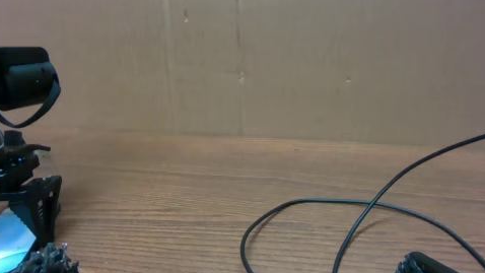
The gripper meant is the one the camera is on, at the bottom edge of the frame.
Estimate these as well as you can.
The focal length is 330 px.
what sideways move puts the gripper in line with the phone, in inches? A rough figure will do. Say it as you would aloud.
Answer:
Left eleven inches
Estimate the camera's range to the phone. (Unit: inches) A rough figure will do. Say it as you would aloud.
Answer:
Fifteen inches
